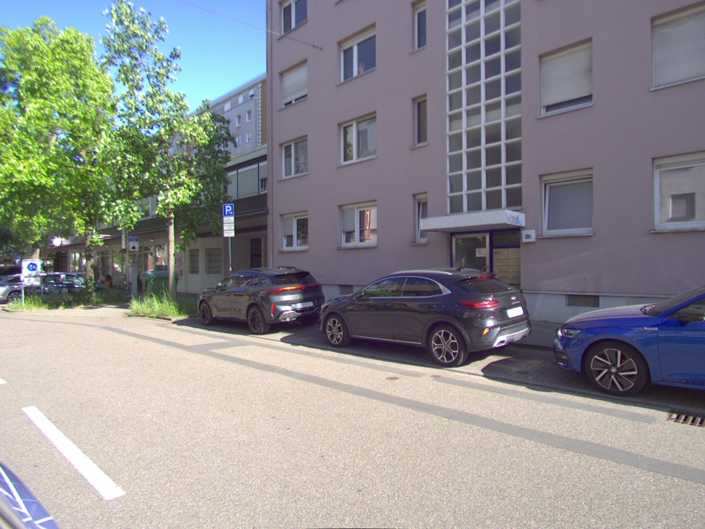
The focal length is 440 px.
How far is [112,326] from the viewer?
520 inches

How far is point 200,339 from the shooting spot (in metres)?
10.4

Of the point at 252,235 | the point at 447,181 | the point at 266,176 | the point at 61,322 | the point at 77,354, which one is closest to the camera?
the point at 77,354

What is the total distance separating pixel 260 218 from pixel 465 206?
944 cm

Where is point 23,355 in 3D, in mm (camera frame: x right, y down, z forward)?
(-6165, 1655, 8298)

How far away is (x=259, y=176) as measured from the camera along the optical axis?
872 inches

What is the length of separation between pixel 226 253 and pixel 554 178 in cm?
2042

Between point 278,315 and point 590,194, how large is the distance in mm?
7590

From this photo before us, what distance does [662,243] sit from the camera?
28.1 feet

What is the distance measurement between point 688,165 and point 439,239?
5.66 metres

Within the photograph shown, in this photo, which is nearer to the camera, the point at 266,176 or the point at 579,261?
the point at 579,261

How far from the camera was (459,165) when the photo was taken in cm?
1258

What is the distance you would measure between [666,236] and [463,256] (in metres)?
5.12

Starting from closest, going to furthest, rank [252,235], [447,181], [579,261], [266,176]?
[579,261] < [447,181] < [266,176] < [252,235]

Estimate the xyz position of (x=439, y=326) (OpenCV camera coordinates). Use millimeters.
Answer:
(1447, 995, 7286)

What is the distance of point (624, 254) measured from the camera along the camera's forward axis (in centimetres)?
900

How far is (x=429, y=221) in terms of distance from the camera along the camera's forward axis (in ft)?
36.4

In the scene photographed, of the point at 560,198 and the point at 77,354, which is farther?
the point at 560,198

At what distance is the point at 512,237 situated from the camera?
12.3m

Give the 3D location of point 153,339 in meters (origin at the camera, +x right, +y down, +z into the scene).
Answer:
(-4.68, 1.72, 10.40)

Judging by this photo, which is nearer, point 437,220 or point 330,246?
point 437,220

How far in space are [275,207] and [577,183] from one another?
11.2 metres

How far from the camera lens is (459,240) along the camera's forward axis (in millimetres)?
12561
